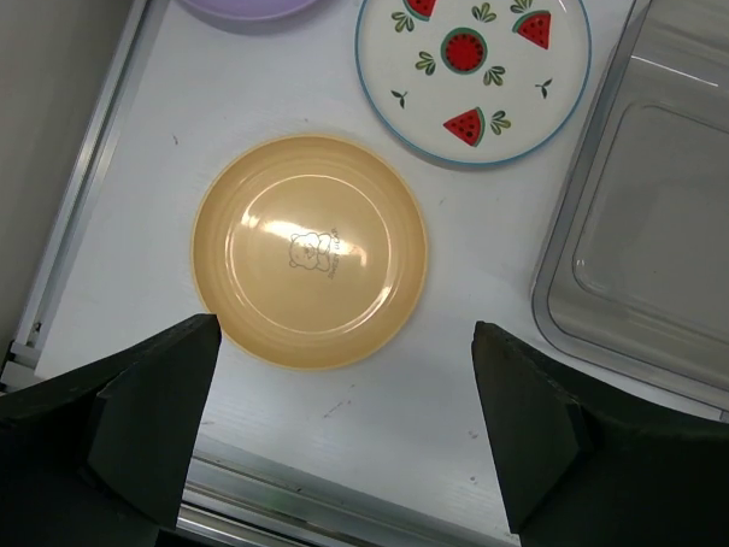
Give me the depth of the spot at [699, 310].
The spot at [699, 310] sits about 16.9 inches away.
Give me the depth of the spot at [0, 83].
The spot at [0, 83] sits about 13.7 inches away.
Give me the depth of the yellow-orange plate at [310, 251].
The yellow-orange plate at [310, 251] sits about 16.4 inches away.
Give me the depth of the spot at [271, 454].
The spot at [271, 454] sits about 16.6 inches away.
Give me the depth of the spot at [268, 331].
The spot at [268, 331] sits about 16.2 inches away.
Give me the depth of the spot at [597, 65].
The spot at [597, 65] sits about 16.8 inches away.
